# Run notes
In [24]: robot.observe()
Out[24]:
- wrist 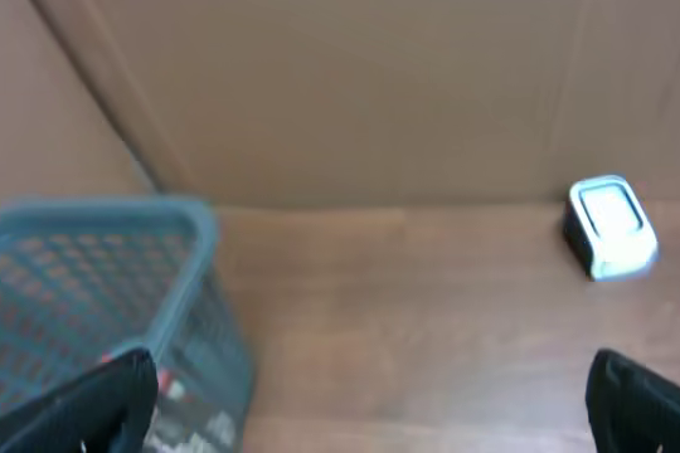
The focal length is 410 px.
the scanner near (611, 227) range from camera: 59.2 cm
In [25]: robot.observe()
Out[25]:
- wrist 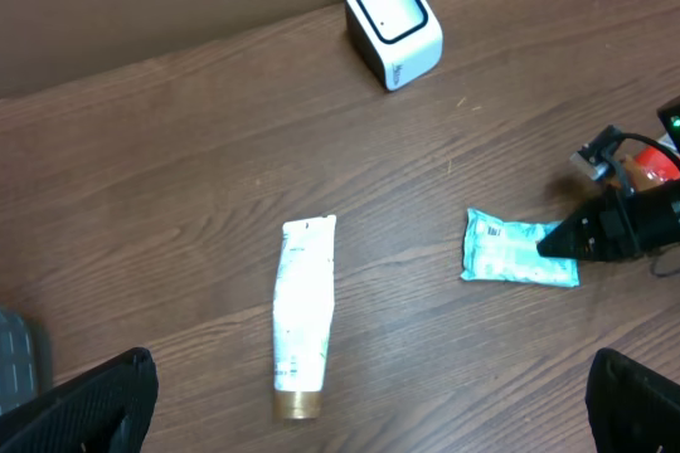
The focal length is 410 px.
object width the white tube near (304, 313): 6.5 cm
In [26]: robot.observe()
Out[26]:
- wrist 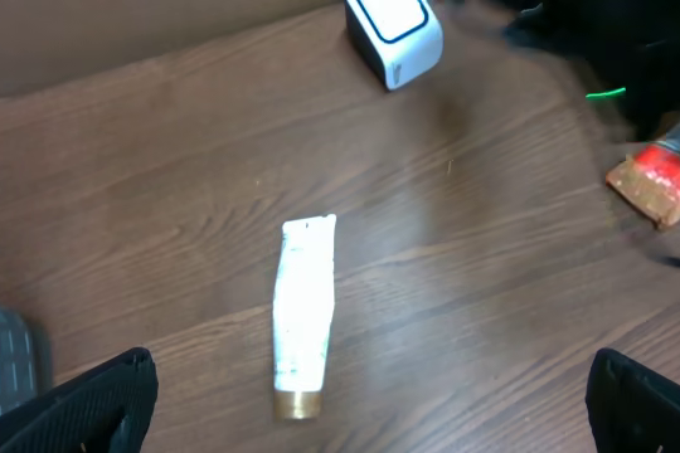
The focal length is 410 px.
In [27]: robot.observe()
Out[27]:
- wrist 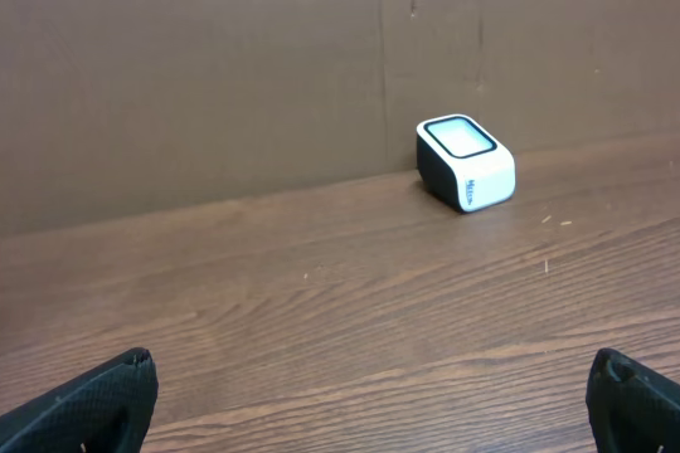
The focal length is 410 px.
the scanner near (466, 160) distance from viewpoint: 49.8 cm
